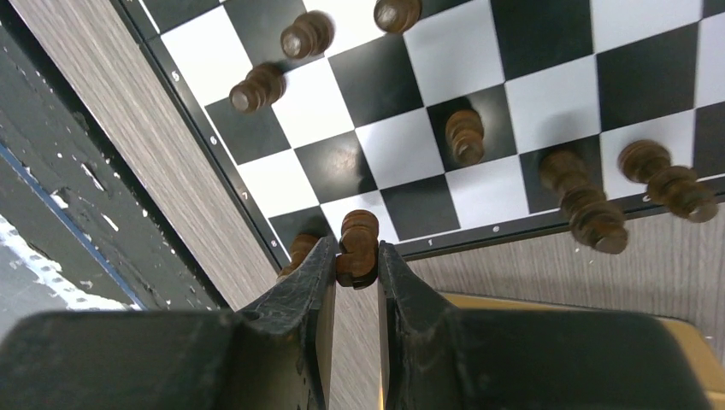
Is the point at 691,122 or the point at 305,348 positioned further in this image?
the point at 691,122

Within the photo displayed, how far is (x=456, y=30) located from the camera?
135 mm

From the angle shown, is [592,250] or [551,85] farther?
[592,250]

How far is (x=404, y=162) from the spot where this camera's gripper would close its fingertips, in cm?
4.5

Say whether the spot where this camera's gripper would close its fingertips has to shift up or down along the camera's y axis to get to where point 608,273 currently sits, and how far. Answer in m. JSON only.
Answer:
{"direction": "down", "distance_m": 0.020}

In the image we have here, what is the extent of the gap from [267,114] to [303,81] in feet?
0.076

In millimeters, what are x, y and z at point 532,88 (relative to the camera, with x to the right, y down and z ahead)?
(65, -45, 142)

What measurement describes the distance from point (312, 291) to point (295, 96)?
96mm

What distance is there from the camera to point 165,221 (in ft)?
0.764

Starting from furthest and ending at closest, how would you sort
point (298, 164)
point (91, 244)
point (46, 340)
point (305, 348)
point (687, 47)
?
point (91, 244), point (298, 164), point (687, 47), point (305, 348), point (46, 340)

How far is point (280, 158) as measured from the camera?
0.175m

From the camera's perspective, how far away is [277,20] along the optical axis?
14.3 cm

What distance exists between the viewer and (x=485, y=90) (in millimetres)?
145

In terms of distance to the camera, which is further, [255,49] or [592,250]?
[592,250]

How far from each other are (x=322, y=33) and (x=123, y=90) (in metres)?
0.120

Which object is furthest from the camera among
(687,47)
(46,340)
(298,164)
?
(298,164)

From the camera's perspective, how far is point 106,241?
0.249 meters

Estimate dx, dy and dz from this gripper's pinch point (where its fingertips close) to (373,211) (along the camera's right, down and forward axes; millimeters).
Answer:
(7, -14, 33)

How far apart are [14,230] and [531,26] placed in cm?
33.3

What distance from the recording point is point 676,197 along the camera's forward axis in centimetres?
12.1

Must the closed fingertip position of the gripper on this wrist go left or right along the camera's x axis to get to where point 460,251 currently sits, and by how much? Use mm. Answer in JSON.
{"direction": "right", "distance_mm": 52}

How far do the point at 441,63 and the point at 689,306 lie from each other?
19.8 centimetres

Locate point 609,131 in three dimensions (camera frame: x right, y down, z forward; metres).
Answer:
(0.097, -0.030, 0.146)

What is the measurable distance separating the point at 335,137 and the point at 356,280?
66 mm

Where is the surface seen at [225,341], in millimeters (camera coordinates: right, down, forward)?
(-16, 16, 43)

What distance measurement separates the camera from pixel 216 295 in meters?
0.264

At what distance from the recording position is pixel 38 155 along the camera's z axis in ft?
0.718
